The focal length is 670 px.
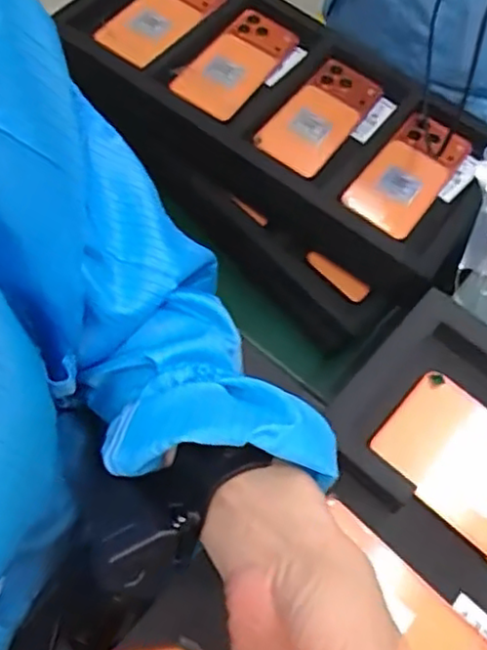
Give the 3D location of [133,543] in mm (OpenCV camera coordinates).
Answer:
(-45, 89, 275)

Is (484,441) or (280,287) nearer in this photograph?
(484,441)

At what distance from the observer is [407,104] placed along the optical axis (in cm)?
70.7

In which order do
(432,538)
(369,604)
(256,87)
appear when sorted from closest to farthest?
1. (369,604)
2. (432,538)
3. (256,87)

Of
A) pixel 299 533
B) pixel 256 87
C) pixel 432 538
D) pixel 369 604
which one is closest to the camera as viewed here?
pixel 369 604

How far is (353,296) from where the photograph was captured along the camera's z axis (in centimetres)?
68.6

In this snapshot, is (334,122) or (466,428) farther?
(334,122)

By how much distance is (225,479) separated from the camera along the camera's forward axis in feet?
0.962

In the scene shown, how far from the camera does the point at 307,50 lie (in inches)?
28.78

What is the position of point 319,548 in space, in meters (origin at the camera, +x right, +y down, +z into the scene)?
(0.030, 0.087, 0.262)

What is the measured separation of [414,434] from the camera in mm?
411

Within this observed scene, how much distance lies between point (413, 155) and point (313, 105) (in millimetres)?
118

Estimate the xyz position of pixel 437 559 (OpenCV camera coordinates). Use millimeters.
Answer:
(112, 135, 387)

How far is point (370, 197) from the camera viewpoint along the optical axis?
659 mm

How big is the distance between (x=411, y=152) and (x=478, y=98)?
201mm

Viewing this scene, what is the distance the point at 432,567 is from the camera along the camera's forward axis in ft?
1.264

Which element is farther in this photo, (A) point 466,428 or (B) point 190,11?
(B) point 190,11

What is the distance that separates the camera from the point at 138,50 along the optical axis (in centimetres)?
71.3

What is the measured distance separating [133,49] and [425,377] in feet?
1.626

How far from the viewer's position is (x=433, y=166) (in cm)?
68.1

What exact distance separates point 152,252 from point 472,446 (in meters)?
0.228

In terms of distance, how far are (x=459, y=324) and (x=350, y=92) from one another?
373mm

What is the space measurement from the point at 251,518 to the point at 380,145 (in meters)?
0.523
